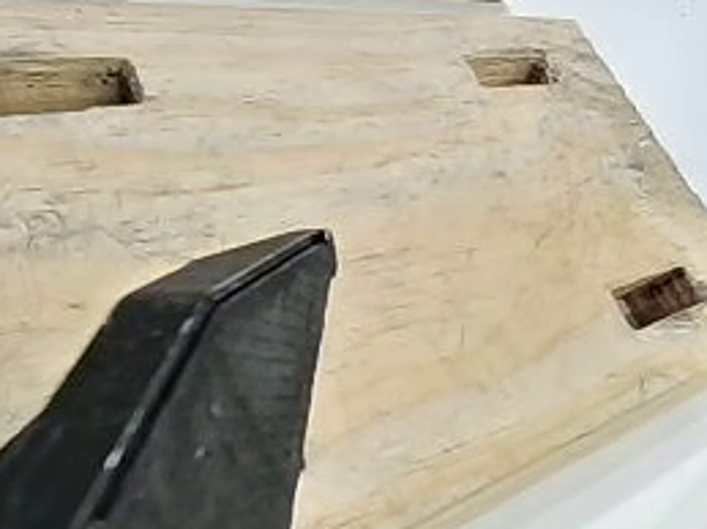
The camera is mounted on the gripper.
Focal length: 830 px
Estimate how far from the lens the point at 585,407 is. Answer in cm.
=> 18.5 cm
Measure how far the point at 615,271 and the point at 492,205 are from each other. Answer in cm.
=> 3.9 cm
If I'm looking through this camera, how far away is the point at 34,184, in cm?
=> 17.0 cm
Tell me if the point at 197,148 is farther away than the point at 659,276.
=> no
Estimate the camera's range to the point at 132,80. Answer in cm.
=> 19.6 cm
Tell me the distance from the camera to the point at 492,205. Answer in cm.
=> 21.3 cm
